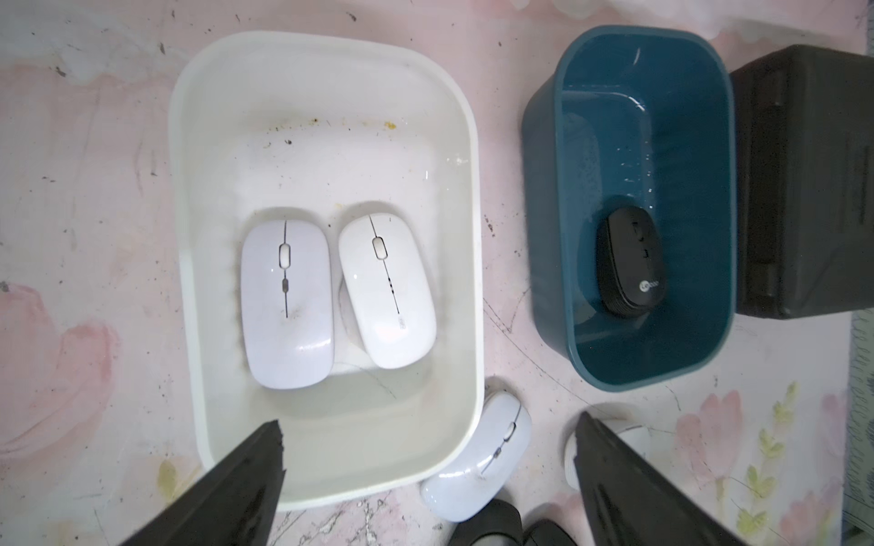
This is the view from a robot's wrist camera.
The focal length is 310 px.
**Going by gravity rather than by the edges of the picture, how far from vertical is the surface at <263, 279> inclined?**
79 deg

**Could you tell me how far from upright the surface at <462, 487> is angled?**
81 deg

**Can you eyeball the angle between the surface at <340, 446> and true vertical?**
6 deg

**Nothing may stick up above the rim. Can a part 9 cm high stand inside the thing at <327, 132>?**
no

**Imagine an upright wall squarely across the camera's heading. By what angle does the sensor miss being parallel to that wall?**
73 deg

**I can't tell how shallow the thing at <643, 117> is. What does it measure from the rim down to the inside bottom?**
6 cm

